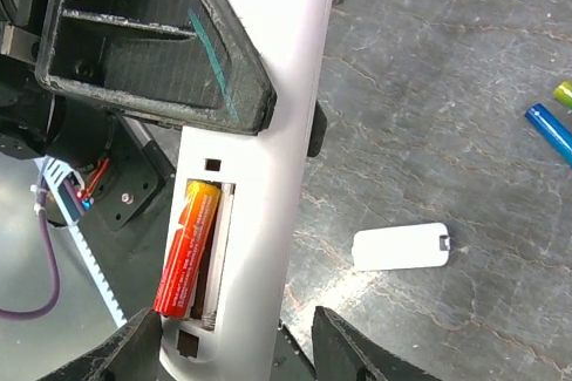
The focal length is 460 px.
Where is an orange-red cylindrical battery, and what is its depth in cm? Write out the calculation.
Pixel: (203, 195)
Endpoints: (168, 317), (205, 183)
Size in the image = √((205 − 168)² + (317 − 183)²) = 139 px
Physical size ≈ 4.2 cm
Depth = focal length × physical size / size in the image = 460 × 4.2 / 139 = 13.9 cm
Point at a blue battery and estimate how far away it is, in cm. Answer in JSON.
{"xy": [539, 117], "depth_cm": 25.9}
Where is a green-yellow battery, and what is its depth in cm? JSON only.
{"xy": [567, 94], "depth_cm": 25.3}
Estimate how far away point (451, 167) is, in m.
0.289
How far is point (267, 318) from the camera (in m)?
0.136
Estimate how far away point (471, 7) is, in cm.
29.6
